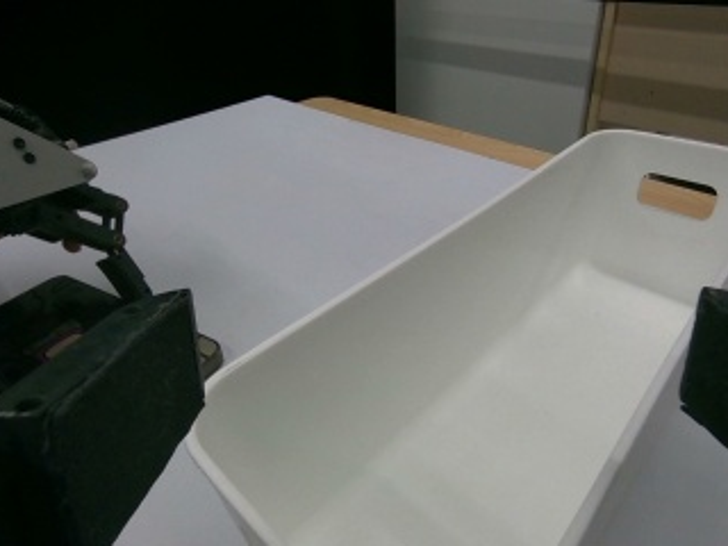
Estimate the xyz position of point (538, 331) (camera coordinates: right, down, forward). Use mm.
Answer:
(99, 33, 276)

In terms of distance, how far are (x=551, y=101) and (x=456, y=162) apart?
1160mm

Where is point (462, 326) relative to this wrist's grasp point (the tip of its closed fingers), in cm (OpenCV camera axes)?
(3.1, 1.9, 12.2)

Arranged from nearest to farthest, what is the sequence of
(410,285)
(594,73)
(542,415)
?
(410,285), (542,415), (594,73)

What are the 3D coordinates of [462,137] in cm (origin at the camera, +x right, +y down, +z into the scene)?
(12.2, -16.7, 60.2)

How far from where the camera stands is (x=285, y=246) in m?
0.384

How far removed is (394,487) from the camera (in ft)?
0.674

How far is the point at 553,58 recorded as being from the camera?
1402mm

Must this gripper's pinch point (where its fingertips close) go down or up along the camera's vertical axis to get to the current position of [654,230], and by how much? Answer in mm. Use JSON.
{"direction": "up", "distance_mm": 31}

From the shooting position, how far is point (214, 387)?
137 millimetres

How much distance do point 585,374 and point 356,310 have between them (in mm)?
143

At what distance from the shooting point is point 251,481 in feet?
0.535

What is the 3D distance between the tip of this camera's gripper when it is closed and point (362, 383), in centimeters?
8.8

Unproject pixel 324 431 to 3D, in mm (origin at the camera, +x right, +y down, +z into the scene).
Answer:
(-14, 58, 183)

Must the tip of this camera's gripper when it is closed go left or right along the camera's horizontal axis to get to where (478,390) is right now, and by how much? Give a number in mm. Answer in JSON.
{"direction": "right", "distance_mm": 42}

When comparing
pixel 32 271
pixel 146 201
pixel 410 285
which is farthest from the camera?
pixel 146 201

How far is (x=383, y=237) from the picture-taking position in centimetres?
38.2

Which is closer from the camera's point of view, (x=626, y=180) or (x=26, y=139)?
(x=26, y=139)

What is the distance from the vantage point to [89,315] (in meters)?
0.315

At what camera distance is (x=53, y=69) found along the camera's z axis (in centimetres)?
104.3

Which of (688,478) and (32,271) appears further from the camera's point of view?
(32,271)

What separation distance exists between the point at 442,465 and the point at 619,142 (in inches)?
7.93

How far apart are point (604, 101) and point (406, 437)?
147.1 centimetres

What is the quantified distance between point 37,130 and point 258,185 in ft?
0.776

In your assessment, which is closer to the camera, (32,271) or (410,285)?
(410,285)

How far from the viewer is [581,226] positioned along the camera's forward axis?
11.72 inches

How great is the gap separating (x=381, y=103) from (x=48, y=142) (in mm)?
1592
